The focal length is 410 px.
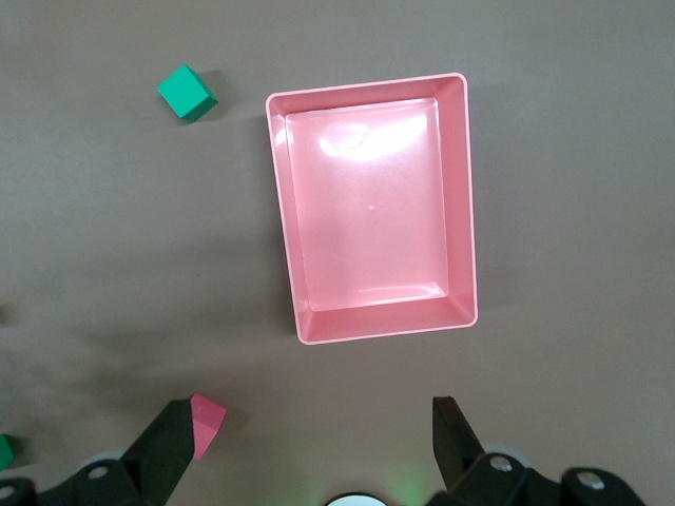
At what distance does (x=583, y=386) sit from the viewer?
0.68 m

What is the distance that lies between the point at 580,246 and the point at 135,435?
0.79 m

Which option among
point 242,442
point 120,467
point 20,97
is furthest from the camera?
point 242,442

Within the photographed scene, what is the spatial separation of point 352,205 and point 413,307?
0.18 metres

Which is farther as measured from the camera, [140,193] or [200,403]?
[200,403]

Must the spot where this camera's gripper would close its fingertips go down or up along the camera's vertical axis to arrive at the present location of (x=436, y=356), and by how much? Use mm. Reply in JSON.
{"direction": "down", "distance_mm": 106}

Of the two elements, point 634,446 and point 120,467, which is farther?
point 634,446

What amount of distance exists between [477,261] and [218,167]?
41.3 centimetres

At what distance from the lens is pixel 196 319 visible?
64.3 centimetres

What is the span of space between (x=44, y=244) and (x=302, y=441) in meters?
0.51

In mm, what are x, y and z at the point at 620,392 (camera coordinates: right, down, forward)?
(471, 232, 678)

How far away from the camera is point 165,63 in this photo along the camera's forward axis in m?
0.56

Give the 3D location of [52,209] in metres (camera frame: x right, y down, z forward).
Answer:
(-0.429, -0.068, 0.602)

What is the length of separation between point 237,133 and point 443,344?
0.45 m

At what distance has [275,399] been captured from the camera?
674mm

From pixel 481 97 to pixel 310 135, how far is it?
0.25m

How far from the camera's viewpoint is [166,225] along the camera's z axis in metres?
0.61

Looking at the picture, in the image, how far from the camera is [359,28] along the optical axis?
0.56 m

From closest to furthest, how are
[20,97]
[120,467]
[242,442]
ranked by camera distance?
[120,467] → [20,97] → [242,442]

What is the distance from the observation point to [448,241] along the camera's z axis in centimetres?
61.0

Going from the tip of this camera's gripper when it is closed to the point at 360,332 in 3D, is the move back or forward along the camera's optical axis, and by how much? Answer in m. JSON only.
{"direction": "forward", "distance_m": 0.399}

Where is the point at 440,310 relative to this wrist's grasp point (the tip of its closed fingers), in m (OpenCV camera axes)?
(0.158, 0.022, 0.434)

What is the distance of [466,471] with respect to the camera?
0.366ft

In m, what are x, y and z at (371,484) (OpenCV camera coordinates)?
(0.056, 0.403, 0.711)

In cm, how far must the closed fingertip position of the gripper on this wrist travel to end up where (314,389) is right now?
53.3

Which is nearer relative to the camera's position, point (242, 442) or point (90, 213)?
point (90, 213)

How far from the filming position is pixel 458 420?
0.13m
